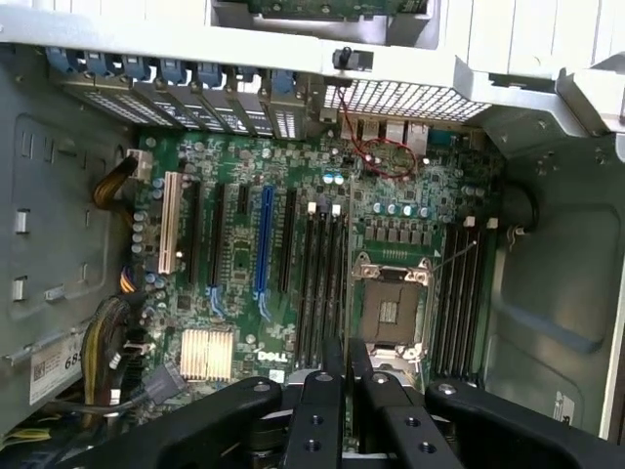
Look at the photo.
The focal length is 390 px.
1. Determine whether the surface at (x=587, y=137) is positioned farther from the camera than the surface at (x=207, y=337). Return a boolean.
false
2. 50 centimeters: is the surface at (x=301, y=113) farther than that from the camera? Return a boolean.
false
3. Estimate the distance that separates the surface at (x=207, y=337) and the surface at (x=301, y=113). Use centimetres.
~21.0 centimeters
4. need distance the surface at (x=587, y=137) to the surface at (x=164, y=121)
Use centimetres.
~29.1 centimeters
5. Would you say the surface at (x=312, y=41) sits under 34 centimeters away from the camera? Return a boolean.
true
